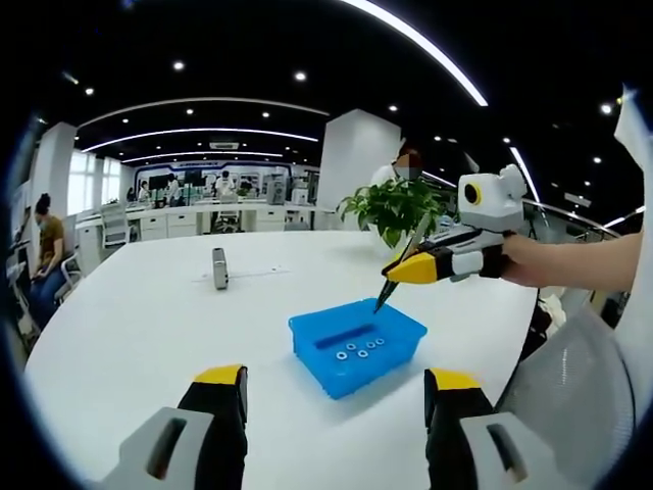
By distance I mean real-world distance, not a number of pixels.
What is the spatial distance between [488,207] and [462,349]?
25.5cm

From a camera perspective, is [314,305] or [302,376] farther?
[314,305]

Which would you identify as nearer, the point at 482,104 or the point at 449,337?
the point at 449,337

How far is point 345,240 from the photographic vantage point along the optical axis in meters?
1.041

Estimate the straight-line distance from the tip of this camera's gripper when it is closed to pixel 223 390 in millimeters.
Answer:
69

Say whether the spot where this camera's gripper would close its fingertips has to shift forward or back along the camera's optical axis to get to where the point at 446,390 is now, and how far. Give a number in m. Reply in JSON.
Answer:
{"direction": "back", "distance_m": 0.039}

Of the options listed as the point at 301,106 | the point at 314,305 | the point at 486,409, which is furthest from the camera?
the point at 301,106

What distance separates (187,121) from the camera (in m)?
2.876

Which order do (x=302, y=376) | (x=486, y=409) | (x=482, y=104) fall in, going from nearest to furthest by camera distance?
1. (x=486, y=409)
2. (x=302, y=376)
3. (x=482, y=104)

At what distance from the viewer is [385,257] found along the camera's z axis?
81.8 cm

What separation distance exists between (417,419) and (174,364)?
31.5 centimetres

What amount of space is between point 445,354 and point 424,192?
1.976 feet

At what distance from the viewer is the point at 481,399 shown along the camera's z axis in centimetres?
6.2

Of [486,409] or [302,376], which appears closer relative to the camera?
[486,409]

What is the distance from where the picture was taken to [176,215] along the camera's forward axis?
1854 mm

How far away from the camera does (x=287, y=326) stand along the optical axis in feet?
1.133

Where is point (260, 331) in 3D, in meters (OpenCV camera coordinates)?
(-0.127, 0.109, 0.321)

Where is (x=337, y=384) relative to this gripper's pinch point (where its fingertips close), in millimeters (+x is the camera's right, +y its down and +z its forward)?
(-6, 67, 84)

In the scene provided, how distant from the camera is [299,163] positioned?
199.34 inches

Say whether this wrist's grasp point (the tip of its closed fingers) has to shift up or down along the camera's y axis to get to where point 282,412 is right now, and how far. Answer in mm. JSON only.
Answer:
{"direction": "down", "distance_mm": 101}

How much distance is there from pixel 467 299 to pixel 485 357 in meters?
0.262

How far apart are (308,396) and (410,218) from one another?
64.0 centimetres

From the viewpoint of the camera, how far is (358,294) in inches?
19.52

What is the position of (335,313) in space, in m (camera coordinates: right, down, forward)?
(-0.006, 0.075, 0.317)

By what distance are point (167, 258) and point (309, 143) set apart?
5.209 metres

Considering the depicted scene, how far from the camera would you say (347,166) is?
2.906 m

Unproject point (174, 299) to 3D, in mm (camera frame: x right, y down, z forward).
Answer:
(-346, 75, 352)
